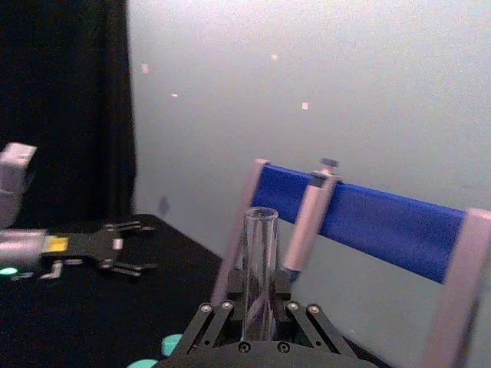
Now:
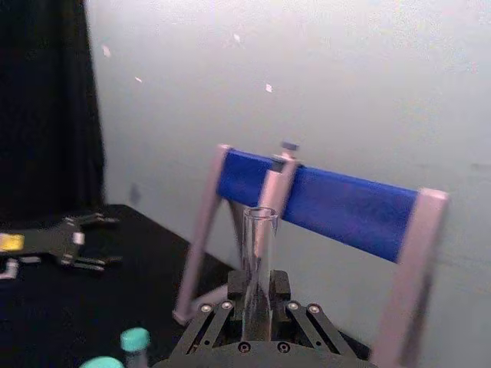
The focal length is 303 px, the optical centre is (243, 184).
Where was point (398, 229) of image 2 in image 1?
[441, 248]
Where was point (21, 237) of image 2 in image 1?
[66, 240]
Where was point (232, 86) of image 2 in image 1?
[267, 103]
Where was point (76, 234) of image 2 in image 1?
[115, 240]
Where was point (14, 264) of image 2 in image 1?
[59, 265]
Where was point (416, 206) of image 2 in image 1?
[463, 226]
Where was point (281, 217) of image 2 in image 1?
[318, 231]
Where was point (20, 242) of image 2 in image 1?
[65, 244]
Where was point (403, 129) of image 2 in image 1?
[443, 149]
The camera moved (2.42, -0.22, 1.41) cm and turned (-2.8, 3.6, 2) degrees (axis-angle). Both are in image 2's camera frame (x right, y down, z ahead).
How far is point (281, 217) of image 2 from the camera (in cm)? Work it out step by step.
Same point in image 1: (318, 231)
Lens distortion: small
Corrected for the turn = (318, 231) rotated by (2.8, -3.6, -2) degrees = (299, 213)
Disparity in x = 299 − 281 = 18 px
Pixels from centre = 299 − 243 = 56 px
Depth = (focal length × move right − pixels from centre × move ahead) ÷ disparity = (303 × 2.42 − 56 × 1.41) ÷ 18 = (733.26 − 78.96) ÷ 18 = 654.3 ÷ 18 = 36.3 cm
